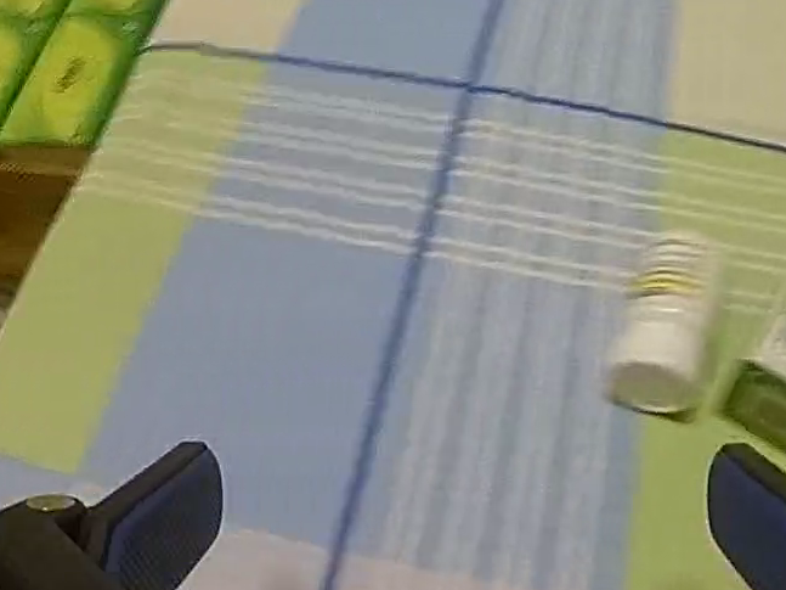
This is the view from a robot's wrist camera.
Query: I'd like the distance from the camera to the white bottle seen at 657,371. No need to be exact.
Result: 23 cm
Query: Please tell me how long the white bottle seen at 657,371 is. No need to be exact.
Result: 5 cm
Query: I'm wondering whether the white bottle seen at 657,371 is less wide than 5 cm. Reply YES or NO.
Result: YES
